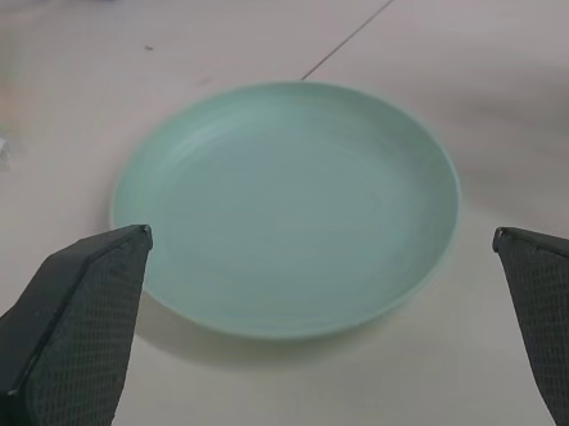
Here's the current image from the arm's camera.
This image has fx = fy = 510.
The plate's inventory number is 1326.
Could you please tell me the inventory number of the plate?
1326
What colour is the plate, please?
Pale mint green
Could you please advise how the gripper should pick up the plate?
Please grip it gently by the rim and lift it slowly.
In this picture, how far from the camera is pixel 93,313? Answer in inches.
~2.9 inches
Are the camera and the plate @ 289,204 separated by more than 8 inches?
yes
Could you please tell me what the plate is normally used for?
Serving or holding food
